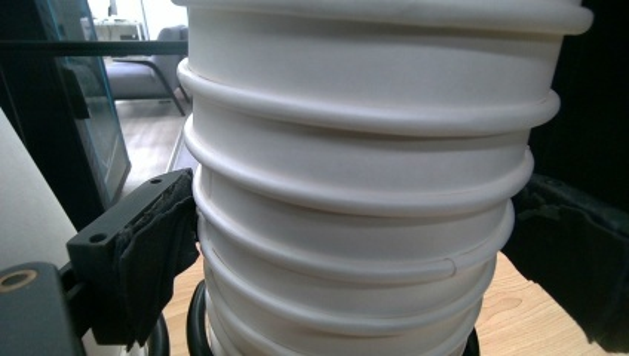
Which is more close to camera, the point at (48,28) or the grey chair at (144,70)?
=> The point at (48,28)
Measure how much further back the point at (91,144) is relative to the point at (147,269). Answer in centimetres. No need to be exact. Write numbers in words.
=> One hundred nineteen centimetres
Can you tell how far the point at (126,217) is from the camera in centimetres? No need to be exact. Write numbers in words.
=> Seven centimetres
How distant is the point at (91,144) from the point at (126,217) in centimetres? No need to be exact. Write numbers in words.
=> One hundred forty-six centimetres
Find the depth of the point at (79,217). Answer in centimetres. No need to be exact. Write numbers in words.
=> One hundred twenty-seven centimetres
